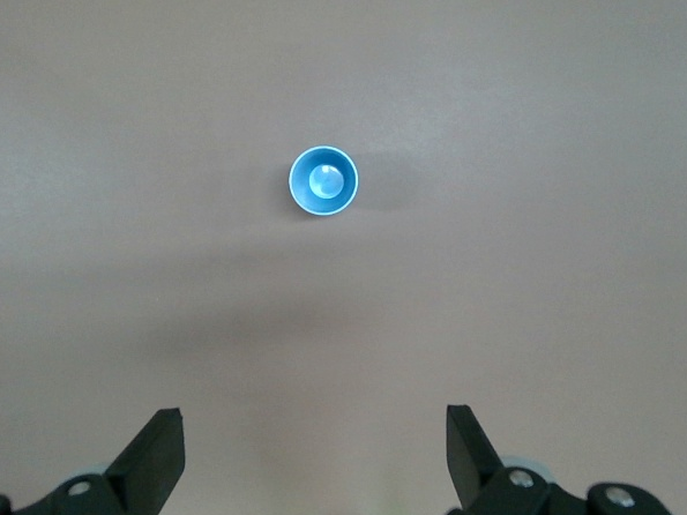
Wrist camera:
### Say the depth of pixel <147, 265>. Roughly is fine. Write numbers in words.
six hundred forty-one millimetres

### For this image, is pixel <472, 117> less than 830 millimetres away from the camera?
yes

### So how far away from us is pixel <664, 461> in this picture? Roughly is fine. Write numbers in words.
six hundred seventy-nine millimetres

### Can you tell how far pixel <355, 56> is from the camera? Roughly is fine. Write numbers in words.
five hundred ninety millimetres

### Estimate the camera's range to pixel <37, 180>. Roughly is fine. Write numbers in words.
six hundred twenty-four millimetres

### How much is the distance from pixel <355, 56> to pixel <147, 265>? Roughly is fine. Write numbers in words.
four hundred eleven millimetres

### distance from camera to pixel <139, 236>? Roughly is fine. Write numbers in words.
six hundred thirty-four millimetres

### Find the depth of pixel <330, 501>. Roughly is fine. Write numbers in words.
seven hundred millimetres

